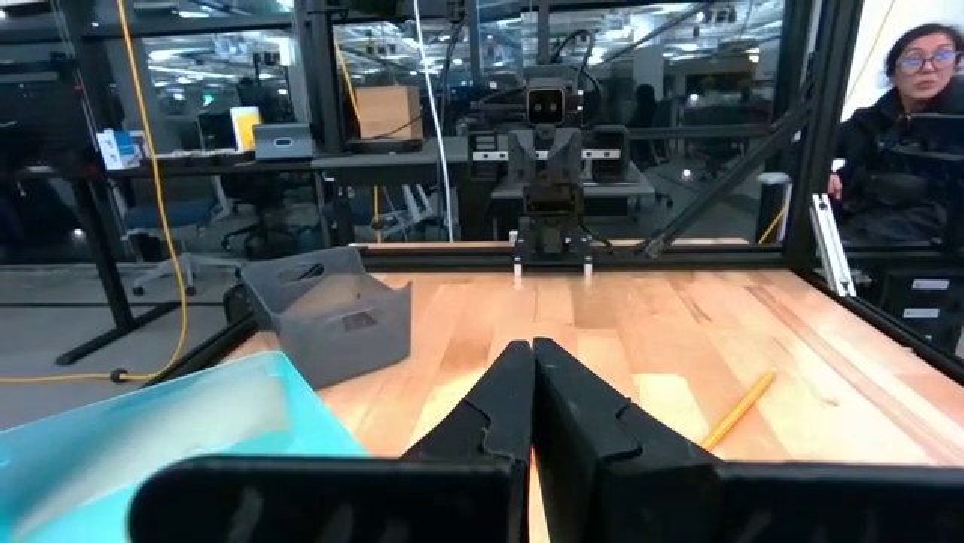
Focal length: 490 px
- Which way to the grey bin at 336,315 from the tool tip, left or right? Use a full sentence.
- To line up with the grey bin at 336,315, the gripper must shift left.
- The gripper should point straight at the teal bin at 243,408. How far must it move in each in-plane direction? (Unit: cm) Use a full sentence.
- To line the gripper up with the teal bin at 243,408, it should move 20.7 cm left and 17.7 cm down.
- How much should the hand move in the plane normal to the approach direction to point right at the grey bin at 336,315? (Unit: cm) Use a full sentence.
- The alignment correction needed for the grey bin at 336,315 in the gripper's own frame is 14.9 cm left and 13.1 cm down.
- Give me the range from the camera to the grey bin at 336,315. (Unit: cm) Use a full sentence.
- From the lens, the grey bin at 336,315 is about 44.8 cm away.
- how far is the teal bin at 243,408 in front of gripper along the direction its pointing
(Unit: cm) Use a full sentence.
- The gripper's remaining advance to be level with the teal bin at 243,408 is 23.4 cm.
